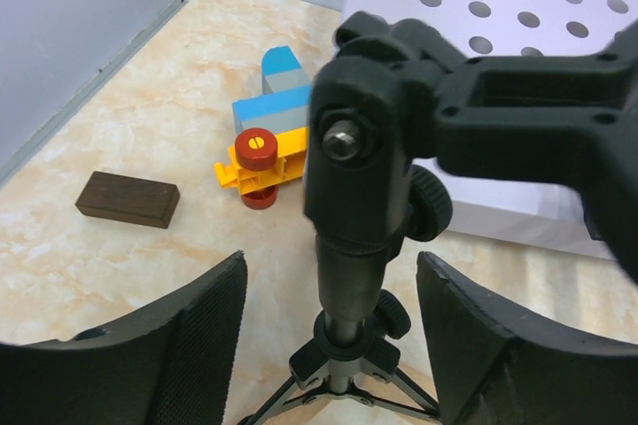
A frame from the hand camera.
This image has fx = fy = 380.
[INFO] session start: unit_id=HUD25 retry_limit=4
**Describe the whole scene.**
A black tripod stands in the middle of a pale, marbled surface, between two dark gripper fingers. Behind it are a dark brown block, a colourful toy with blue, yellow and red parts, and a white object with round holes. A grey-blue panel or wall runs along the upper left.

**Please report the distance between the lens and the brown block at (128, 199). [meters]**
0.259 metres

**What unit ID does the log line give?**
The unit ID is HUD25.

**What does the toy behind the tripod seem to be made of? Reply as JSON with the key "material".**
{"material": "plastic"}

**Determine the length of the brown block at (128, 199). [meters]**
0.062 metres

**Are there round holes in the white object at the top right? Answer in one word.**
Yes

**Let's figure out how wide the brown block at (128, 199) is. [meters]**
0.031 metres

